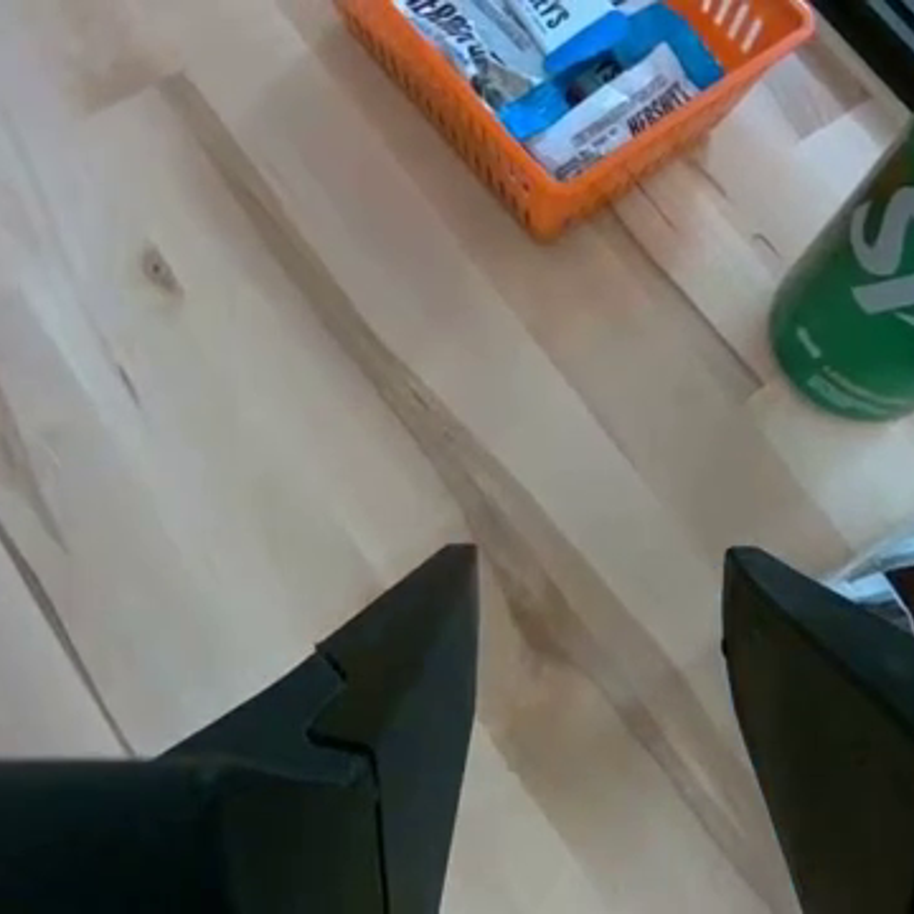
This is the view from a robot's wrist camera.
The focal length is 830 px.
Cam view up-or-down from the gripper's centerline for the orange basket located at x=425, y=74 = up
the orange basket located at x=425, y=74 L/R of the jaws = left
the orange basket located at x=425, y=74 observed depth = 26.6 centimetres
